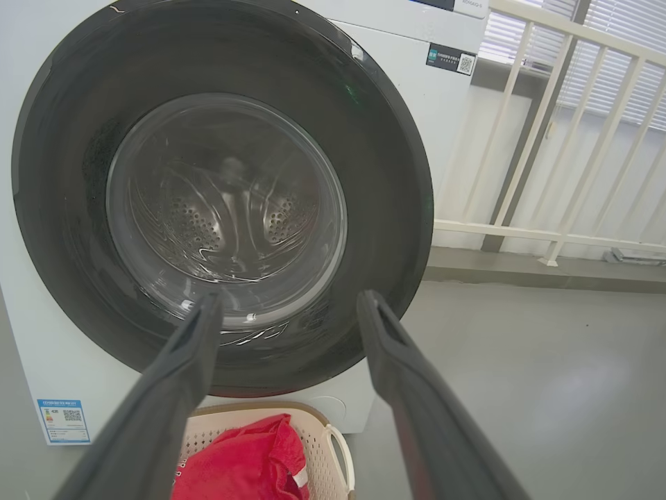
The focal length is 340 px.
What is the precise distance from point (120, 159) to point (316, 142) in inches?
9.32

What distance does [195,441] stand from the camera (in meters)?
0.525

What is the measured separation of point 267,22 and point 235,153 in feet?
0.546

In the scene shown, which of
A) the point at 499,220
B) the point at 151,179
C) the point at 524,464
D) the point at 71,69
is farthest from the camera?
the point at 499,220

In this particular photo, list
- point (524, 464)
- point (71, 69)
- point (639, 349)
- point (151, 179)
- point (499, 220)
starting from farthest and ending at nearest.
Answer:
point (499, 220) → point (639, 349) → point (524, 464) → point (151, 179) → point (71, 69)

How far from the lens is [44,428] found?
1.664 feet

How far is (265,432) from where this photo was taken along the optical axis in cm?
55.3

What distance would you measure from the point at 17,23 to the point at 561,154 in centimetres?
186.8

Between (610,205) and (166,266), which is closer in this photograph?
(166,266)

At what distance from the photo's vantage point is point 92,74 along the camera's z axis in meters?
0.309

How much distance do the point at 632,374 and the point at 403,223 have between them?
3.733 ft

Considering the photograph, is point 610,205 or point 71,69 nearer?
point 71,69

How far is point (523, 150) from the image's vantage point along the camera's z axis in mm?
1563

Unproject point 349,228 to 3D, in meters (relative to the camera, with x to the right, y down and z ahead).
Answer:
(0.020, -0.026, 0.417)

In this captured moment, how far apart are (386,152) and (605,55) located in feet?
5.449

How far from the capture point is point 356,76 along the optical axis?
1.061 feet

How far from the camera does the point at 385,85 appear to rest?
1.063ft

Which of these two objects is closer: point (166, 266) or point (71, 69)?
point (71, 69)

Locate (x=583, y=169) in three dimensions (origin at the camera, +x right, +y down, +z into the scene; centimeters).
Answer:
(116.4, -37.8, 165.2)

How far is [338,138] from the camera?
37.0 cm

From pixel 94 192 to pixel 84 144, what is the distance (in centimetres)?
6.0

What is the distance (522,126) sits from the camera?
1534 millimetres

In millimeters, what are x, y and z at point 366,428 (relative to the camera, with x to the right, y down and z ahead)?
(68, 367, 713)
